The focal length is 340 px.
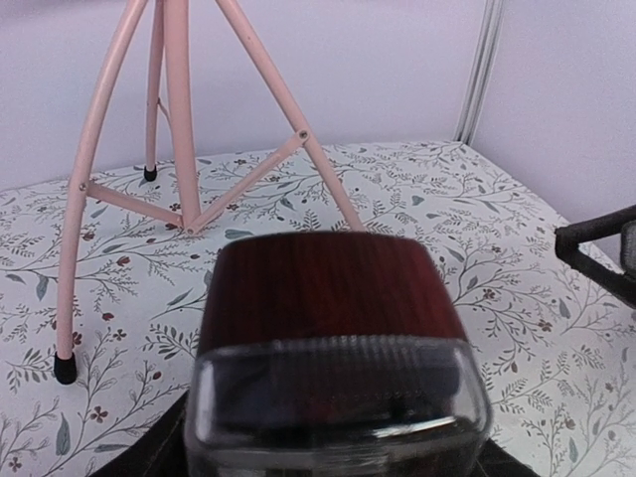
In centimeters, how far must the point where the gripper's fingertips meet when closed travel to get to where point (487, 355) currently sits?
24.3

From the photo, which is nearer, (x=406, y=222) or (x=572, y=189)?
(x=406, y=222)

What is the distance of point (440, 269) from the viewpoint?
35.7 centimetres

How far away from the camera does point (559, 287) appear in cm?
34.6

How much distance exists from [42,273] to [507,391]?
476 millimetres

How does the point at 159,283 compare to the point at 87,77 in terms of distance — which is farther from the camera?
the point at 87,77

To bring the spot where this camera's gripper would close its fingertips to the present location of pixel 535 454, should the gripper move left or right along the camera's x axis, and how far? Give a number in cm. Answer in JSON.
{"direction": "right", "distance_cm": 17.4}

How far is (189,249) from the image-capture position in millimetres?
345

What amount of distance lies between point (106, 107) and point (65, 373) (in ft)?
0.650

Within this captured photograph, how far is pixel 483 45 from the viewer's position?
0.587m

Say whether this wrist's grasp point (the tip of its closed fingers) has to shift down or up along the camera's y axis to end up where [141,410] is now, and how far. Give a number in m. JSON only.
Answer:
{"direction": "down", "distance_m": 0.078}

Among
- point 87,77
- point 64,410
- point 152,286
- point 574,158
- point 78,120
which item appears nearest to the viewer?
point 64,410

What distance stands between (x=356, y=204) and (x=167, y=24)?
0.315 metres

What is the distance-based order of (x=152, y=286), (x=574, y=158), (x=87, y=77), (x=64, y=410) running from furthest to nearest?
(x=574, y=158) > (x=87, y=77) > (x=152, y=286) > (x=64, y=410)

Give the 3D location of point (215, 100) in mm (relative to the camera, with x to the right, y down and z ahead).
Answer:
(-155, -207, 485)

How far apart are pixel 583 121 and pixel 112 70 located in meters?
0.676

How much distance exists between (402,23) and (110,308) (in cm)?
61.6

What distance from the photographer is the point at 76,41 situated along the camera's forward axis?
33.8cm

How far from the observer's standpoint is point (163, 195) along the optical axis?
42.4 cm

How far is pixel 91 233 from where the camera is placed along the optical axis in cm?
34.8

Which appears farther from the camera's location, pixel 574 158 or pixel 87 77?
pixel 574 158

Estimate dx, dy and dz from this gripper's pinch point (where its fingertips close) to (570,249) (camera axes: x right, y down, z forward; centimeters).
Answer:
(14.2, -4.3, 5.8)

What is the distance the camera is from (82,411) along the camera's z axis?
0.624 feet

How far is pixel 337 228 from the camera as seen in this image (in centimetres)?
40.1

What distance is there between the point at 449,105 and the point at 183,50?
0.613 metres

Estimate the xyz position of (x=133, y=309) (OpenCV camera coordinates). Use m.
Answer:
(-0.166, 0.069, 0.275)

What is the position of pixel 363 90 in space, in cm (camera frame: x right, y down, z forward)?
(8.7, -25.9, 57.2)
